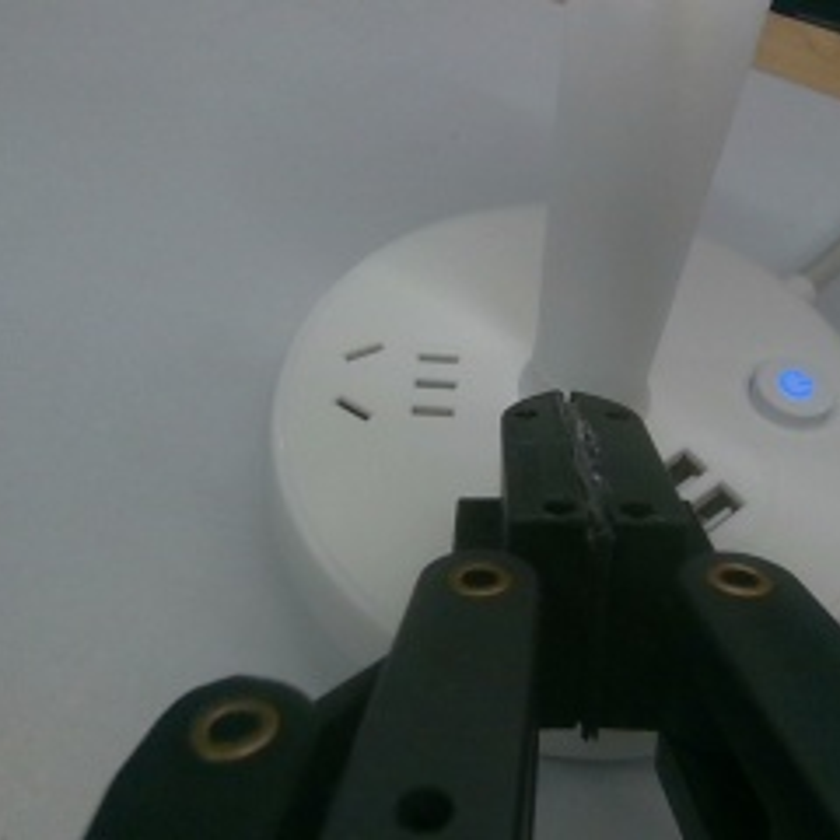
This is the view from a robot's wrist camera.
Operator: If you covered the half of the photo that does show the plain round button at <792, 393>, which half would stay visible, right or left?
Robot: Left.
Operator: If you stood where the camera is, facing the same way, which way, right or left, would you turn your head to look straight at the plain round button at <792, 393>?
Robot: Right.
